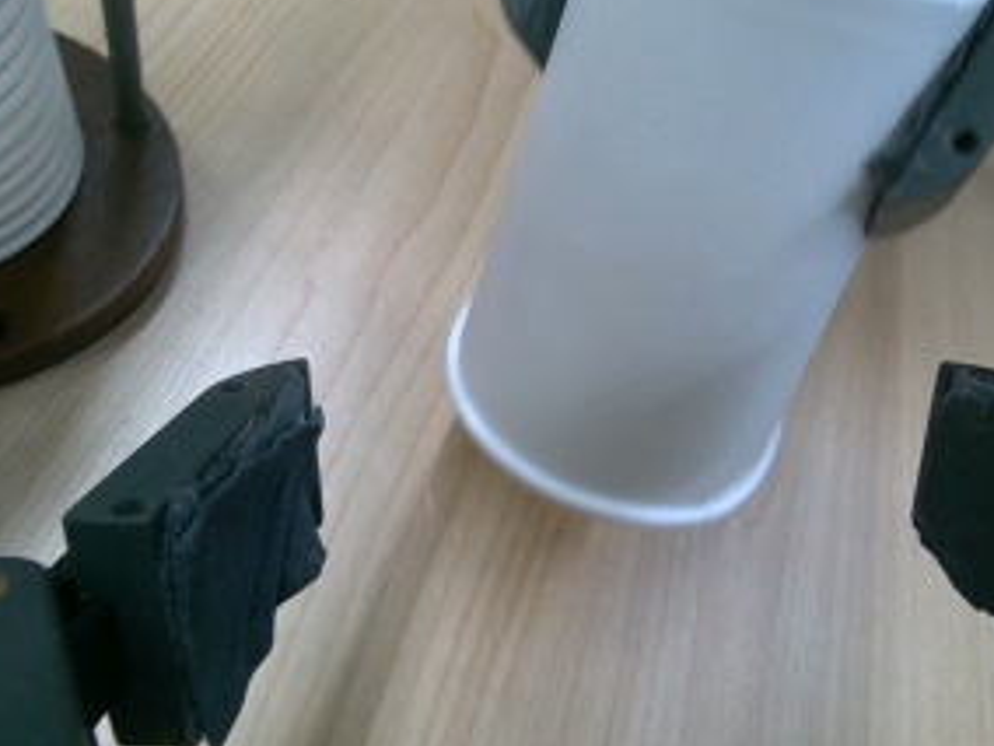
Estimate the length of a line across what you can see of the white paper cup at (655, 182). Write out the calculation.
Physical size: about 5.7 cm
Endpoints: (528, 123), (848, 272)
Apparent size = sqrt((848 - 528)^2 + (272 - 123)^2) = 353 px
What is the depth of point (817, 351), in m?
0.24
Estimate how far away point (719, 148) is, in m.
0.10
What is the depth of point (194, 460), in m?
0.07
